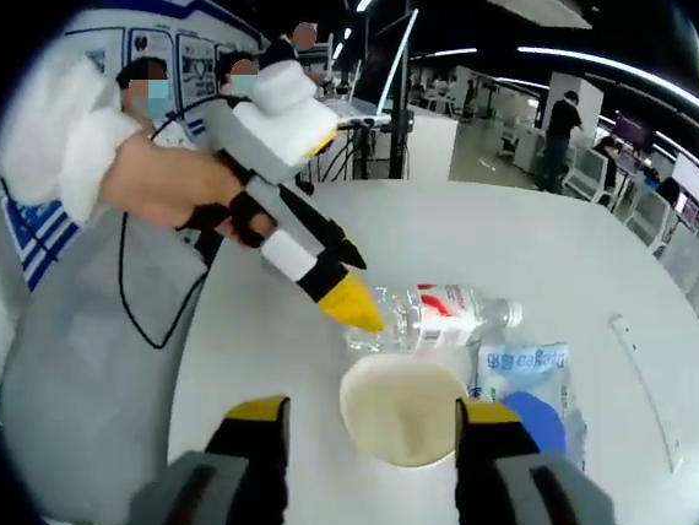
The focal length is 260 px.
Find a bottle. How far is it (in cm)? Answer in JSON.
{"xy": [427, 315], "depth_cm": 20.6}
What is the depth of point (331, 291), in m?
0.164
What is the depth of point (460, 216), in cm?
43.4
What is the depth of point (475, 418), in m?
0.086
